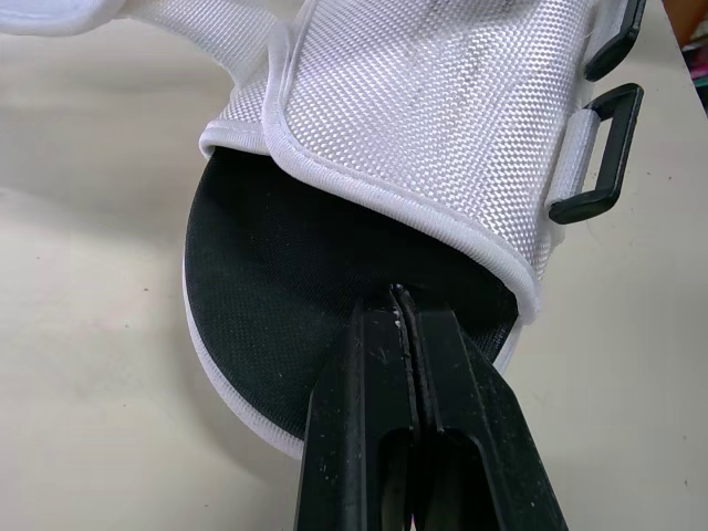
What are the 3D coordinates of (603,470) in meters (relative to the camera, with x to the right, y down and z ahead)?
(0.061, 0.051, 0.107)

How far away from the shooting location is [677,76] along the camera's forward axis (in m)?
0.21

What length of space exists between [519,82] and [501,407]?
0.08 meters

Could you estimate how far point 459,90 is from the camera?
0.352ft

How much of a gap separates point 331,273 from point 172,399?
0.164ft

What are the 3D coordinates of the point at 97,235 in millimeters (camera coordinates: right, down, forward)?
(-83, -10, 138)

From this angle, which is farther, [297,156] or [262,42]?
[262,42]

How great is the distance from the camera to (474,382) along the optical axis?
63mm

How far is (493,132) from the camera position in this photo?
4.10 inches

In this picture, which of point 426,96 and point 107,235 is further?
point 107,235

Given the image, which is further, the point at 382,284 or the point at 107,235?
the point at 107,235

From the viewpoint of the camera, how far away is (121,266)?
131 millimetres

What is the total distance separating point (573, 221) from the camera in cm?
9.8

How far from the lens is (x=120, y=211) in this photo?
0.14m

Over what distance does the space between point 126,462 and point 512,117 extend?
12.3cm

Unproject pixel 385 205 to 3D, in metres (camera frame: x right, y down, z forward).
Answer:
(0.006, -0.013, 0.093)

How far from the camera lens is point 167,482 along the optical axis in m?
0.10

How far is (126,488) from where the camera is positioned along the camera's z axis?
9.7cm

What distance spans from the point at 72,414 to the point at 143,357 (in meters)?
0.02

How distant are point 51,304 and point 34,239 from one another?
28mm

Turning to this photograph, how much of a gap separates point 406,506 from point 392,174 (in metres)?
0.06
